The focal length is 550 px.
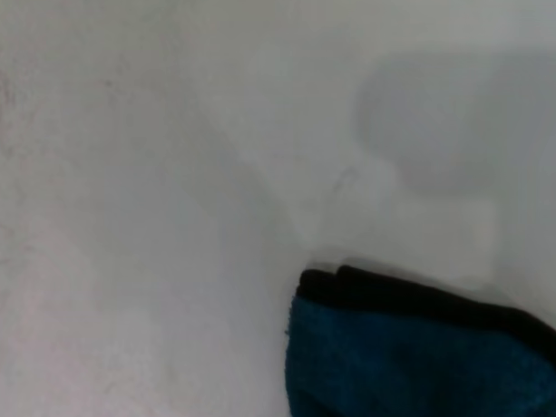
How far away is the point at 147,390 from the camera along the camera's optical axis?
19.6cm

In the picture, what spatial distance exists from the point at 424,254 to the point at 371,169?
0.125 ft

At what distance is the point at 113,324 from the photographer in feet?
0.648

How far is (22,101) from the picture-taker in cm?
20.0

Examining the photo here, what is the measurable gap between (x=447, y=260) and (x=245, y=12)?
122 mm

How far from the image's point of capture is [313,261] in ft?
0.672

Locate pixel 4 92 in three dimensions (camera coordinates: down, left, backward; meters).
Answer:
(-0.041, 0.098, -0.199)

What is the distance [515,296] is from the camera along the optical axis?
20.8 centimetres

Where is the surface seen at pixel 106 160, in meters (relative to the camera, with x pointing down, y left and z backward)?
(-0.017, 0.062, -0.200)

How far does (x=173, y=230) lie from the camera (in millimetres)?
200

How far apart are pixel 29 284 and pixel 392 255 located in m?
0.132

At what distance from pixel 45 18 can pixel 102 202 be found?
7.1 centimetres

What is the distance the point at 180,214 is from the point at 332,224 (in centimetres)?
5.7

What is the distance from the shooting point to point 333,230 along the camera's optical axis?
207mm

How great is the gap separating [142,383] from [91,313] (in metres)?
0.031

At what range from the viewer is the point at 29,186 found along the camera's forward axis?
19.7 cm

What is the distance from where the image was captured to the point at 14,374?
0.193 m

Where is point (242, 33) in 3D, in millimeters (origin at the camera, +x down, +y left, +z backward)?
(-66, 13, -209)
